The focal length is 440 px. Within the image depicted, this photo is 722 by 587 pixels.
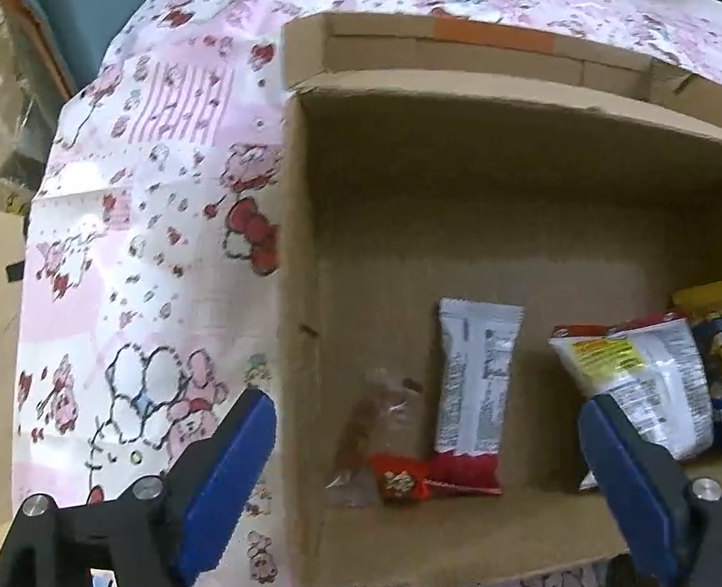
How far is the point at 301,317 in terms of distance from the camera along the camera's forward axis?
17.1 cm

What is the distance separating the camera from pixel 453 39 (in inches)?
11.28

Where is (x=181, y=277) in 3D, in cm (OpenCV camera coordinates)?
(-11.9, -1.0, 27.6)

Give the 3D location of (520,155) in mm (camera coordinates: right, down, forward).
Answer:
(75, -66, 193)

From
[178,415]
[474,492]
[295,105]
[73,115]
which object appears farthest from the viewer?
[73,115]

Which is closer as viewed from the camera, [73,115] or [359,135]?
[359,135]

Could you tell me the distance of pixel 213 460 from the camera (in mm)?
85

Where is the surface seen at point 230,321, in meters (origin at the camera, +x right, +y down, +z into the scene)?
(-0.081, 0.017, 0.265)

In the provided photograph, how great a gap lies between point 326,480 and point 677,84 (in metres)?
0.381

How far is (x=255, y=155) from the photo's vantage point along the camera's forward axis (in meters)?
0.326

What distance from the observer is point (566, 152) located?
18.5cm

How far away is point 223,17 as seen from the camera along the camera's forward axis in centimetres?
38.4

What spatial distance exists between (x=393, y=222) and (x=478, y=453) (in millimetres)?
134

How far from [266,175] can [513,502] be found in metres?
0.270

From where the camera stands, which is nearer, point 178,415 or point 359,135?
point 359,135

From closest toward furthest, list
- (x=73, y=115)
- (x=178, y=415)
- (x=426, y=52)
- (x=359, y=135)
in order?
(x=359, y=135), (x=178, y=415), (x=426, y=52), (x=73, y=115)

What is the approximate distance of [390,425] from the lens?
225 mm

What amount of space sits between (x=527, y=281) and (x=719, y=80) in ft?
1.825

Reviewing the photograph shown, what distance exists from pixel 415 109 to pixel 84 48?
0.377 meters

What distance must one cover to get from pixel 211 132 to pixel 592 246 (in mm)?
303

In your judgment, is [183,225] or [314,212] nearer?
[314,212]

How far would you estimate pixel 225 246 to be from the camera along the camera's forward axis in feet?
0.940

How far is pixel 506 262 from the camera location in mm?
243
